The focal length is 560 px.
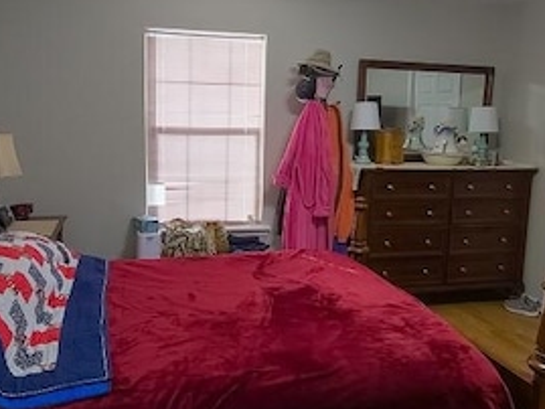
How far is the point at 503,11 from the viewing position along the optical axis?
4.36 meters

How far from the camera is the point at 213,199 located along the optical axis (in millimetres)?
4050

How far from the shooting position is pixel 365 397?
5.20 feet

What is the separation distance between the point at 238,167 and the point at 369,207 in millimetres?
983

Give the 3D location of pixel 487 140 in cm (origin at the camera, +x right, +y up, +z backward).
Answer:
(170, 51, -442)

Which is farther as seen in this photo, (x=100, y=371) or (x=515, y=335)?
(x=515, y=335)

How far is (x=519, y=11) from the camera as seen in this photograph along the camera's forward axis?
4.33 meters

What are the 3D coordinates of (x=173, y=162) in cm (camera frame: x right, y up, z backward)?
(-70, 30, -394)

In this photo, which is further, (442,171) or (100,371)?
(442,171)

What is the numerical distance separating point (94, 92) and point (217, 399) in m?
2.72

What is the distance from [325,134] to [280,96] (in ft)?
1.51

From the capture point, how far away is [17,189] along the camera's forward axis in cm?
370

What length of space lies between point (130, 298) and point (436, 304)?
108 inches

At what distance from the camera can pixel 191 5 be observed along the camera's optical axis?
3726 mm

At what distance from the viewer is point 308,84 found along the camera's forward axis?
3.85 meters

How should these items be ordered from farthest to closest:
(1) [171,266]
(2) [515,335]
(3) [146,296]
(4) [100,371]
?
(2) [515,335]
(1) [171,266]
(3) [146,296]
(4) [100,371]

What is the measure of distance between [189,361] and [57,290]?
0.61 m

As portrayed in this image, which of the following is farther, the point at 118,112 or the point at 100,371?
the point at 118,112

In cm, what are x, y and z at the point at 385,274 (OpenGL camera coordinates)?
(80, -48, -396)

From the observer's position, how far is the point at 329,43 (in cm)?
403

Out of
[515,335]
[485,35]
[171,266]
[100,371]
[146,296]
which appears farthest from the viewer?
[485,35]

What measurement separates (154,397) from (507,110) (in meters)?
3.89

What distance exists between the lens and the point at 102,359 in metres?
1.60
